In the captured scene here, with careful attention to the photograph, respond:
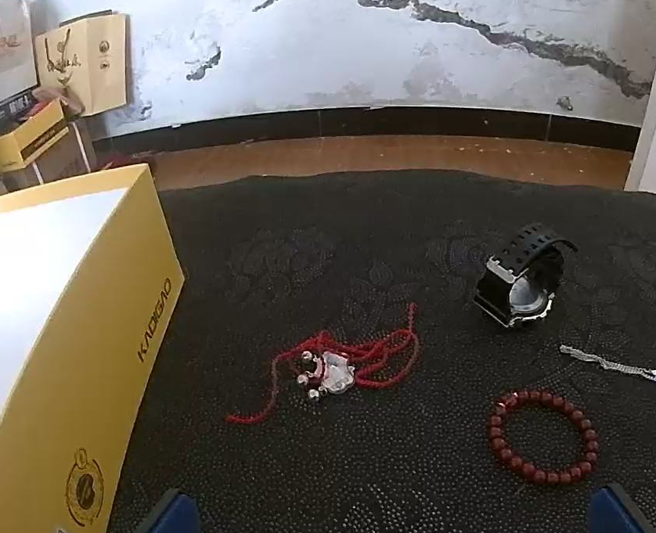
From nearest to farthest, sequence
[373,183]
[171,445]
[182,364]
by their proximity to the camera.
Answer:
[171,445], [182,364], [373,183]

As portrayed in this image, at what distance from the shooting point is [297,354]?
0.313 metres

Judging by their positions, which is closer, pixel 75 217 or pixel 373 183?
pixel 75 217

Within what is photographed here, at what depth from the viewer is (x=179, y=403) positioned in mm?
291

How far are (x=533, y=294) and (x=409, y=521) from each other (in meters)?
0.179

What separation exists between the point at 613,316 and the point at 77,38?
1.635 m

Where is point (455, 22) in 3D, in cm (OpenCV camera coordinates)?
(37.7, -80.3, 136.8)

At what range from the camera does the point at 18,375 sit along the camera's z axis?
177 millimetres

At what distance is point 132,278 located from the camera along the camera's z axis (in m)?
0.292

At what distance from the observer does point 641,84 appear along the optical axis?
137.2 centimetres

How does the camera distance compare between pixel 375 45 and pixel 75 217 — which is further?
pixel 375 45

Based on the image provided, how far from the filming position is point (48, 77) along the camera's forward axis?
137.3 cm

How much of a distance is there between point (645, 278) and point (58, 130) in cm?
149.4

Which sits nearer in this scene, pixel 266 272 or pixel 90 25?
pixel 266 272

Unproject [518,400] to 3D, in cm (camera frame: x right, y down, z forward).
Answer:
(11.4, 7.8, 26.2)

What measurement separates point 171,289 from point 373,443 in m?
0.194

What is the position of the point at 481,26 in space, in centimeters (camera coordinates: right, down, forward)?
(45.8, -80.0, 136.4)

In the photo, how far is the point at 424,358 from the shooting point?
301mm

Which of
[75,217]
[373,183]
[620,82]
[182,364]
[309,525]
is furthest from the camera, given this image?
[620,82]

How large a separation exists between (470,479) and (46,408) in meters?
0.222

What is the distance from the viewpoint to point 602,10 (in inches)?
48.95

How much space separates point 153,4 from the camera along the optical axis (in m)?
1.374

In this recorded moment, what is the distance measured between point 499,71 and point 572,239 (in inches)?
50.68
